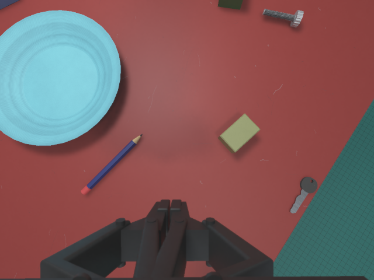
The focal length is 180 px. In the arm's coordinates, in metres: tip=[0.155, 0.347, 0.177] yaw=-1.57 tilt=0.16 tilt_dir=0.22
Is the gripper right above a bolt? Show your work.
Bolt: at (285, 16)
Spot straight below the gripper: (181, 189)
Offset right in the image ≈ 0.143 m
Offset up in the image ≈ 0.231 m
Image right, in the arm's axes = (cos(yaw), sin(yaw)) = (cos(-1.57), sin(-1.57)) = (0.001, -1.000)
Image up, in the arm's axes = (-sin(yaw), cos(yaw)) = (1.000, 0.001)
Move = offset right × image right + offset up × image up = 0.143 × (0.001, -1.000) + 0.231 × (1.000, 0.001) = (0.231, -0.143) m
Goal = tip + move = (0.155, 0.347) + (0.231, -0.143) = (0.386, 0.204) m
Distance to move = √(0.231² + (-0.143)²) = 0.272 m
Lined up (within 0.02 m)? 0.272 ≥ 0.02, so no
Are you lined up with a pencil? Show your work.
Pencil: at (110, 165)
Spot straight below the gripper: (181, 189)
Offset right in the image ≈ -0.090 m
Offset up in the image ≈ 0.030 m
Image right, in the arm's axes = (cos(yaw), sin(yaw)) = (cos(-1.57), sin(-1.57)) = (0.001, -1.000)
Image up, in the arm's axes = (-sin(yaw), cos(yaw)) = (1.000, 0.001)
Move = offset right × image right + offset up × image up = -0.090 × (0.001, -1.000) + 0.030 × (1.000, 0.001) = (0.030, 0.090) m
Goal = tip + move = (0.155, 0.347) + (0.030, 0.090) = (0.185, 0.437) m
Distance to move = √(0.030² + 0.090²) = 0.095 m
Lined up (within 0.02 m)? 0.095 ≥ 0.02, so no
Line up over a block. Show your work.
Block: at (238, 134)
Spot straight below the gripper: (181, 189)
Offset right in the image ≈ 0.071 m
Offset up in the image ≈ 0.068 m
Image right, in the arm's axes = (cos(yaw), sin(yaw)) = (cos(-1.57), sin(-1.57)) = (0.001, -1.000)
Image up, in the arm's axes = (-sin(yaw), cos(yaw)) = (1.000, 0.001)
Move = offset right × image right + offset up × image up = 0.071 × (0.001, -1.000) + 0.068 × (1.000, 0.001) = (0.068, -0.071) m
Goal = tip + move = (0.155, 0.347) + (0.068, -0.071) = (0.223, 0.276) m
Distance to move = √(0.068² + (-0.071)²) = 0.098 m
Lined up already (within 0.02 m)? 0.098 ≥ 0.02, so no
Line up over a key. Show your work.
Key: at (304, 192)
Spot straight below the gripper: (181, 189)
Offset right in the image ≈ 0.154 m
Offset up in the image ≈ -0.004 m
Image right, in the arm's axes = (cos(yaw), sin(yaw)) = (cos(-1.57), sin(-1.57)) = (0.001, -1.000)
Image up, in the arm's axes = (-sin(yaw), cos(yaw)) = (1.000, 0.001)
Move = offset right × image right + offset up × image up = 0.154 × (0.001, -1.000) + (-0.004) × (1.000, 0.001) = (-0.004, -0.154) m
Goal = tip + move = (0.155, 0.347) + (-0.004, -0.154) = (0.151, 0.193) m
Distance to move = √((-0.004)² + (-0.154)²) = 0.154 m
Lined up already (within 0.02 m)? 0.154 ≥ 0.02, so no
